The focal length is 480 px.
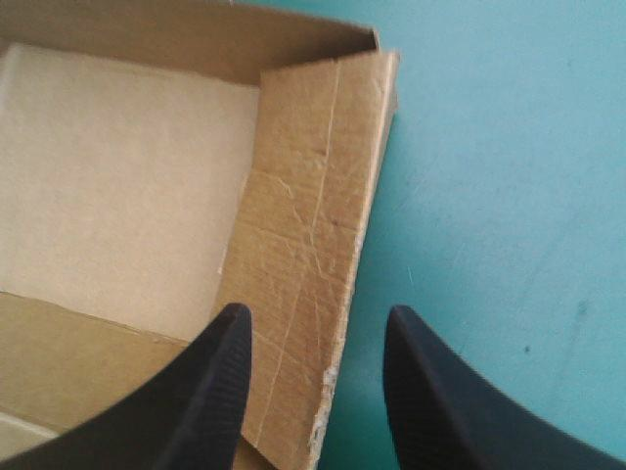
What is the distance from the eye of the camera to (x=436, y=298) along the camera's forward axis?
0.282 meters

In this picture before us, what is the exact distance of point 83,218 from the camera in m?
0.321

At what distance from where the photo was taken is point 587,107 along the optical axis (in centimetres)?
27.7

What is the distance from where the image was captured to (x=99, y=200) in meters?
0.319

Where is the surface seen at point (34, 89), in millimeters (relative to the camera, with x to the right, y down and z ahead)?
(-189, -84, 333)

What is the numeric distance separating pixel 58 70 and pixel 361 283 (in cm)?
24.8

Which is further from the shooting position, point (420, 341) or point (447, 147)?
point (447, 147)

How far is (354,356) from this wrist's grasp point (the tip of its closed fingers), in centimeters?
17.8

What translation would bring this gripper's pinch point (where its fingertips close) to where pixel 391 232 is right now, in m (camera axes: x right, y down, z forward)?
(0.047, -0.020, 0.168)

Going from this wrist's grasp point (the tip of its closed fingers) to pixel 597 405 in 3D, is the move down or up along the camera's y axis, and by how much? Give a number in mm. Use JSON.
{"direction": "down", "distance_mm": 73}

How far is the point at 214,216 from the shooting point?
1.002ft

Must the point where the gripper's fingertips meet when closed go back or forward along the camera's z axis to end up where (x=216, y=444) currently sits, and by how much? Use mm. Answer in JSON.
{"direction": "back", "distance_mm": 36}

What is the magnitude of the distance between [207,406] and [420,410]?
3.8 cm

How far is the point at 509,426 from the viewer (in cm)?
7.1

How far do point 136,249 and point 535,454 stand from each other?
0.285m

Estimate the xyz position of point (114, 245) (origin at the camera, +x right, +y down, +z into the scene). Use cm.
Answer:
(-12.7, 2.1, 31.4)

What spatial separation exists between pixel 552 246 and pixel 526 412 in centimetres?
22.3

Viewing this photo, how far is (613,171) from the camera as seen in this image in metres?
0.272

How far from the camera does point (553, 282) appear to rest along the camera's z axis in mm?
272

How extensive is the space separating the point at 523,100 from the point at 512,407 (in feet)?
0.807

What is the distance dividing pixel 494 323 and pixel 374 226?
0.087 metres

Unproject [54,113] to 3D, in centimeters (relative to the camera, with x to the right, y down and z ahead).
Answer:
(-17.4, -6.7, 33.0)

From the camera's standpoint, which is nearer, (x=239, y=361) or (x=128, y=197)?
(x=239, y=361)

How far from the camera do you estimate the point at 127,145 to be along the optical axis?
319mm
